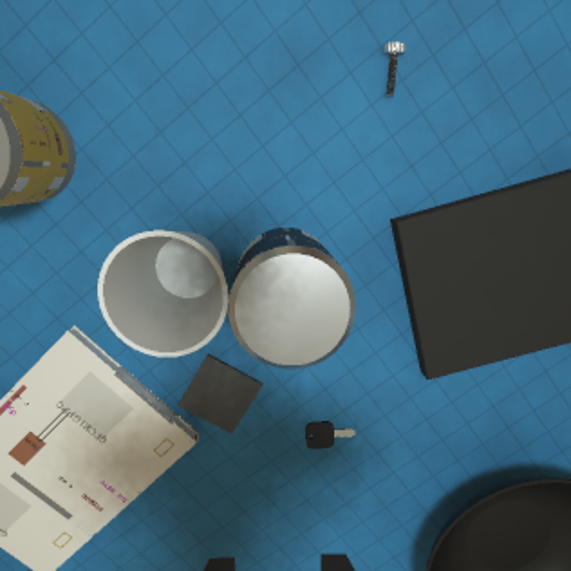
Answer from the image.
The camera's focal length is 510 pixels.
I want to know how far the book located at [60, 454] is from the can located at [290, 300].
25.7 centimetres or so.
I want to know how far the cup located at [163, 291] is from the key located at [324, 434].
18.0 centimetres or so.
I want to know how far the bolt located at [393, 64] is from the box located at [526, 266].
17.3 centimetres or so.
